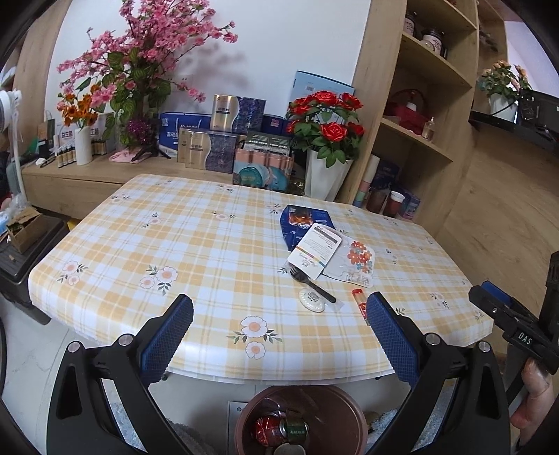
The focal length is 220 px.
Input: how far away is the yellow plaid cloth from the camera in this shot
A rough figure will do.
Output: The camera depth at the yellow plaid cloth is 405 millimeters.
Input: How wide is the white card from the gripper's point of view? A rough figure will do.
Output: The estimated width of the white card is 70 millimeters.
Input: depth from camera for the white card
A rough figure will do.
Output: The white card appears at a camera distance of 430 millimeters.
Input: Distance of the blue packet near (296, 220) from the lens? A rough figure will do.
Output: From the viewpoint of this photo, the blue packet near (296, 220) is 545 millimeters away.
